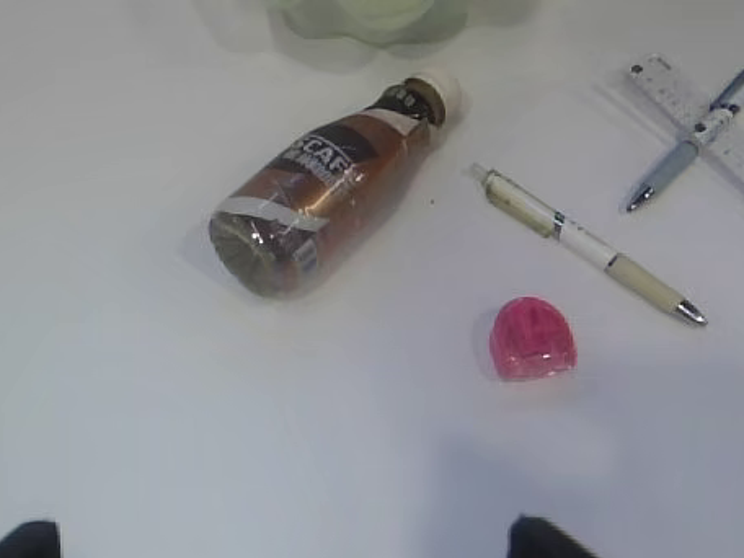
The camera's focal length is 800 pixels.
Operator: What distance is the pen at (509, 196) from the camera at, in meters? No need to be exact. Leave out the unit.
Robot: 0.45
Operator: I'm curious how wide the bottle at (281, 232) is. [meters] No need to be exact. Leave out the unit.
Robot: 0.06
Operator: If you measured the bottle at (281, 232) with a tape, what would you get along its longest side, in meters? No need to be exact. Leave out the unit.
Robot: 0.17
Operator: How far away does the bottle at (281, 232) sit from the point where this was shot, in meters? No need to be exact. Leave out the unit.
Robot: 0.40
